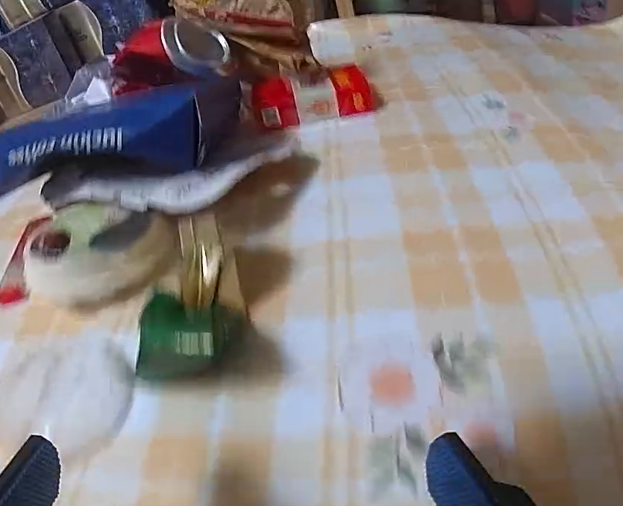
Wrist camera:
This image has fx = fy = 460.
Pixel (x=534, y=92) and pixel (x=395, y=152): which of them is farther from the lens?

pixel (x=534, y=92)

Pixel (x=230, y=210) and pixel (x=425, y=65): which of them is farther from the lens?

pixel (x=425, y=65)

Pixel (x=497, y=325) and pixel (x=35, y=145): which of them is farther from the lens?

pixel (x=35, y=145)

